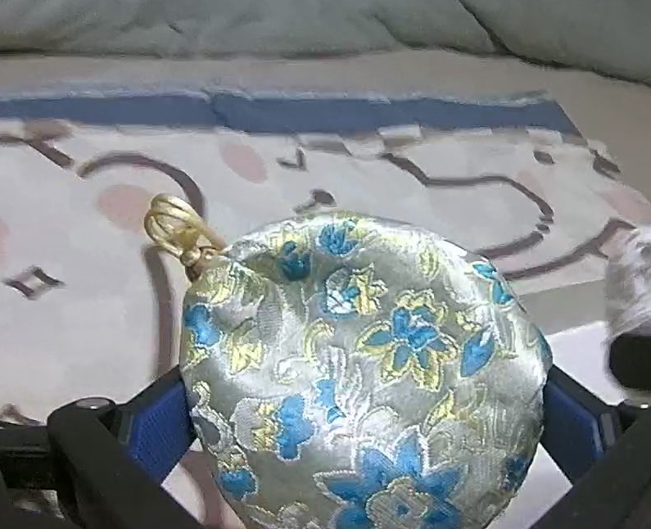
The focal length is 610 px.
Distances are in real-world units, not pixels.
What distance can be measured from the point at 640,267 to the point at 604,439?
0.104 m

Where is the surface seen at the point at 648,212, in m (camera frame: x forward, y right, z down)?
(0.550, 0.323, -0.049)

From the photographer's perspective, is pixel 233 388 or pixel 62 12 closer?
pixel 233 388

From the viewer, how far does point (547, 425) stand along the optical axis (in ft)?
0.401

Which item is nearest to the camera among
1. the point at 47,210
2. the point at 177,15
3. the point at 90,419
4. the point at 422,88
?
the point at 90,419

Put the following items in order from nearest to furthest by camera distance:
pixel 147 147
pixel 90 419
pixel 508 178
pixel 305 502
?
pixel 90 419, pixel 305 502, pixel 147 147, pixel 508 178

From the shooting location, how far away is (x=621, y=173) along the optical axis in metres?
0.602

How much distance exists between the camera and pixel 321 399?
0.400ft

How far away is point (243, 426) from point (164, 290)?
0.270 m

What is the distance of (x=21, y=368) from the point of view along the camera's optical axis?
12.19 inches

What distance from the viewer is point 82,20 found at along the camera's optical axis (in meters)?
0.563

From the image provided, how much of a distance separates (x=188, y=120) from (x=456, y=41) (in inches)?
16.29

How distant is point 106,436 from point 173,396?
3.4cm

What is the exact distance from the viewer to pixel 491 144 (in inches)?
22.52

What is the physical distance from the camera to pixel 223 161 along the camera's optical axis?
474mm

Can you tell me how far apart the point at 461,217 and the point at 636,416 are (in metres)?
0.408

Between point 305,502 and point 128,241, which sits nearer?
point 305,502

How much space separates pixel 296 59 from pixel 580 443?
619 mm

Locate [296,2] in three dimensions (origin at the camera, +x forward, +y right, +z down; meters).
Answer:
(0.651, -0.037, -0.298)

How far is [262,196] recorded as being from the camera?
0.462 meters

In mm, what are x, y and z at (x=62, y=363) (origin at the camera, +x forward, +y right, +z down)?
(322, -149, 57)

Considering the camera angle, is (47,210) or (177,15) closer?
(47,210)

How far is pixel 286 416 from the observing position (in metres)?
0.121
